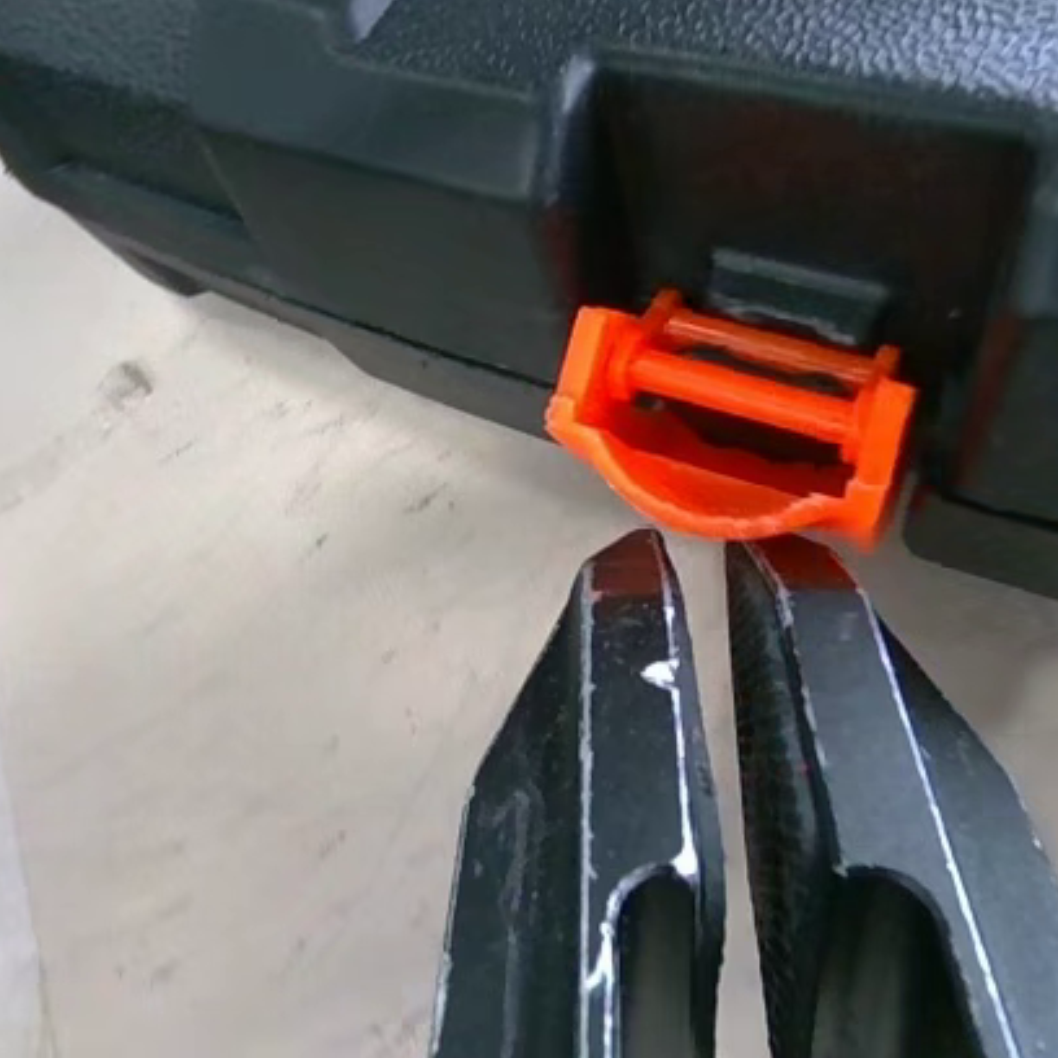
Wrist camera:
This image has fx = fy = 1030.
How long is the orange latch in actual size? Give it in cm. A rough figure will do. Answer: 3 centimetres
